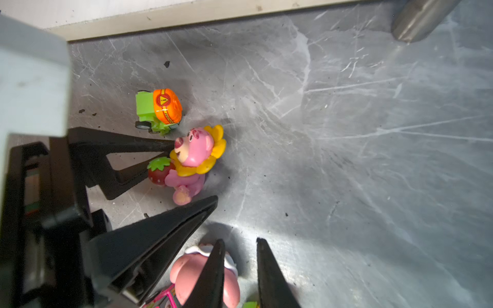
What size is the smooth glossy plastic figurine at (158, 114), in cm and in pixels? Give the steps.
Real span ~ 4.2 cm
Edges: (158, 133), (159, 89)
Span in the image = sqrt((159 - 158)**2 + (133 - 89)**2) = 44 px
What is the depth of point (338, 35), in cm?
14.5
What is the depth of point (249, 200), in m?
0.15
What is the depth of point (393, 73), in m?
0.13
